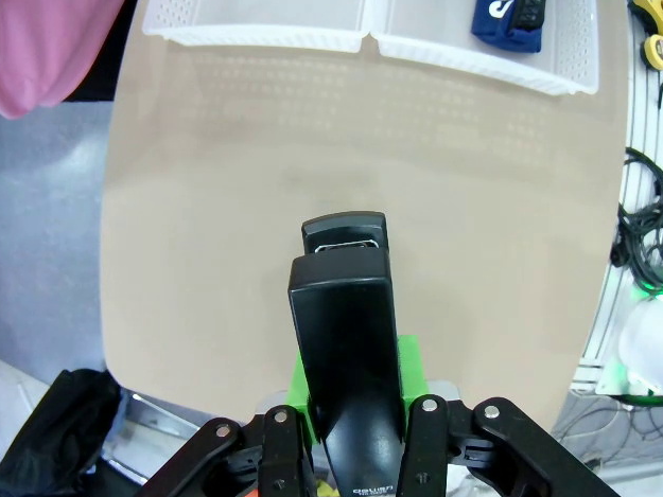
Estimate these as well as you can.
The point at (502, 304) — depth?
Roughly 38.6 cm.
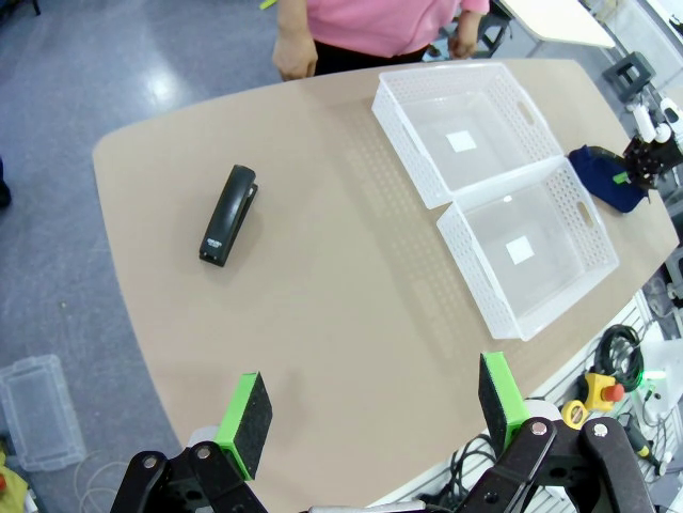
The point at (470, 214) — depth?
Roughly 58.1 cm.
